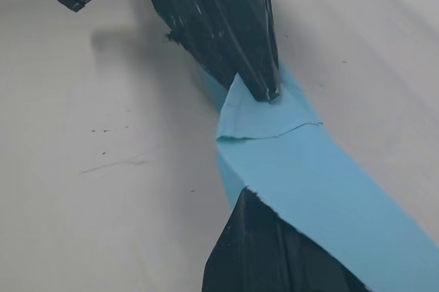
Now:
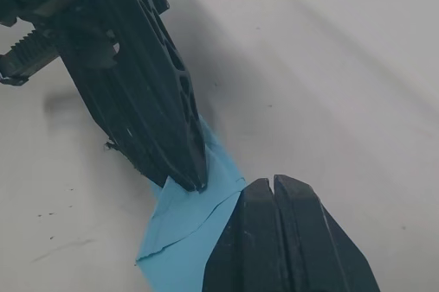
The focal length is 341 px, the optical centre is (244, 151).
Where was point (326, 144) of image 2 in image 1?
[398, 106]
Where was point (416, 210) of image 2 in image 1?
out of view
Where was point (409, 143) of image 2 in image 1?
out of view
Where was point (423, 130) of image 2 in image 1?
out of view
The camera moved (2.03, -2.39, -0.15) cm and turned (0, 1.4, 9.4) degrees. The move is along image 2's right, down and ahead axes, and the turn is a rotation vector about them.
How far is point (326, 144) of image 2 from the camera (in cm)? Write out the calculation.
Match in image 1: (398, 106)
Lens distortion: small
Corrected for the turn = (398, 106) rotated by (0, -1.4, -9.4) degrees = (379, 83)
Parallax in y = 83 − 144 = -61 px
Pixels from centre = 83 − 151 = -68 px
Depth = (focal length × move down − pixels from centre × move ahead) / parallax = (341 × (-2.39) − (-68) × (-0.15)) / (-61) = (-814.99 − 10.2) / (-61) = -825.19 / (-61) = 13.5 cm
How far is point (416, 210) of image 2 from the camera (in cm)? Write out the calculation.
Match in image 1: out of view, so can't triangulate
Depth ≈ 11.5 cm
